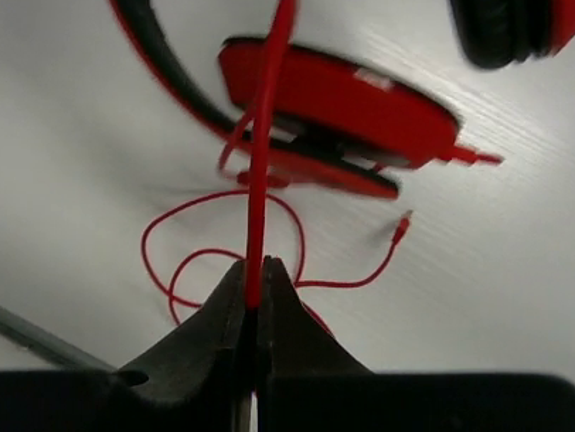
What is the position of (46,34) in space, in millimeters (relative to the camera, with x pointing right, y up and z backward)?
(-158, 119, -359)

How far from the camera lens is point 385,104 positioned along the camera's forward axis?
0.575 ft

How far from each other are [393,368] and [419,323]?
0.036 metres

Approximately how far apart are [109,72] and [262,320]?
30.8 cm

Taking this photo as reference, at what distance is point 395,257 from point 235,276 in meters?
0.268

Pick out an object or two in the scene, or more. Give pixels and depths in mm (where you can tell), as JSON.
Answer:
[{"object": "thin red cable", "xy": [265, 138]}, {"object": "red cup", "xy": [340, 115], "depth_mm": 178}]

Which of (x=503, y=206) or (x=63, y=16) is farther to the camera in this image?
(x=503, y=206)

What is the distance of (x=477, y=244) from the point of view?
0.385m

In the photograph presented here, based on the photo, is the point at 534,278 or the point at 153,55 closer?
the point at 153,55

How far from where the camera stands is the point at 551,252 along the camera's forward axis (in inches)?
15.28

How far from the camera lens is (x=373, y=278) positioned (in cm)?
38.2

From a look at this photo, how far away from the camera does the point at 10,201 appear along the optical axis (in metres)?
0.365

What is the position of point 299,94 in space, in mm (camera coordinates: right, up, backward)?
(4, 39, -176)

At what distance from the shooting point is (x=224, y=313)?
10.3 centimetres

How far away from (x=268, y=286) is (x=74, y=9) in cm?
31.4

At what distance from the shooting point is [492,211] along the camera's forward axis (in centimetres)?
38.4

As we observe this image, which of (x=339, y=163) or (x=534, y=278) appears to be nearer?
(x=339, y=163)

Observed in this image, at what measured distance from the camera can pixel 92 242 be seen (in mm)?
370
